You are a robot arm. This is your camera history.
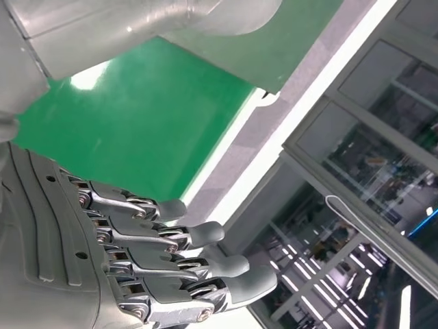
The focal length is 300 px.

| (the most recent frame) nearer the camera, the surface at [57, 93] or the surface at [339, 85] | surface at [57, 93] |
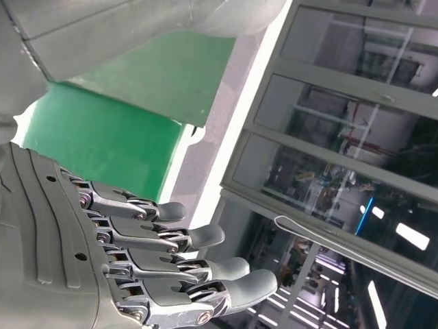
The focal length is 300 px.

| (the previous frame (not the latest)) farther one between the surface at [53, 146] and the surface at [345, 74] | surface at [345, 74] |
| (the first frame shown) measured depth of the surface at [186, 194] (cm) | 84.8 |
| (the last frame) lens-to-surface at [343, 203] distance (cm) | 260.8 |
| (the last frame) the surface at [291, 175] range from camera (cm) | 280.8 |
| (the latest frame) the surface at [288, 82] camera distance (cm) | 287.0 |
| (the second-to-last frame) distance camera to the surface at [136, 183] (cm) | 66.9 |
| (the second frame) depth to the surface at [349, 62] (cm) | 267.0 |
